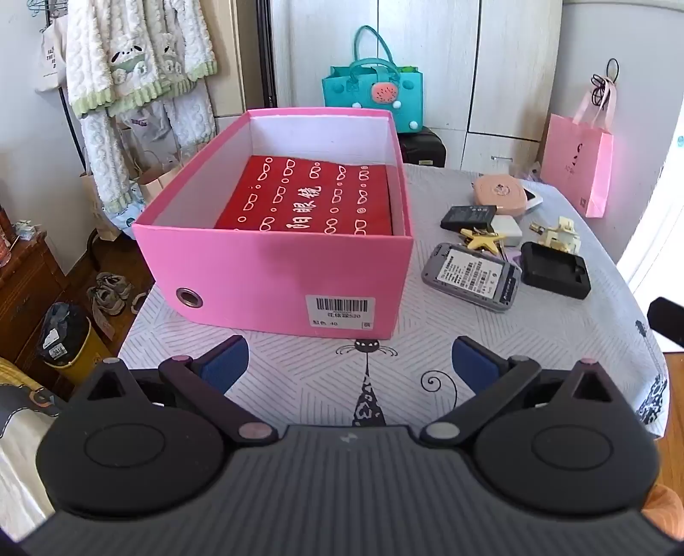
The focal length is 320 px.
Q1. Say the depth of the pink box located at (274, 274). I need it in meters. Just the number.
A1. 0.216

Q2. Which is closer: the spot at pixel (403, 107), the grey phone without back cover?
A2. grey phone without back cover

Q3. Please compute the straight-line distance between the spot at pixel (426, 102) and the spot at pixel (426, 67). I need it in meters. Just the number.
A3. 0.134

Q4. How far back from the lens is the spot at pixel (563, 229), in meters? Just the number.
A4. 0.320

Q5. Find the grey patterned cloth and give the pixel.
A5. (325, 385)

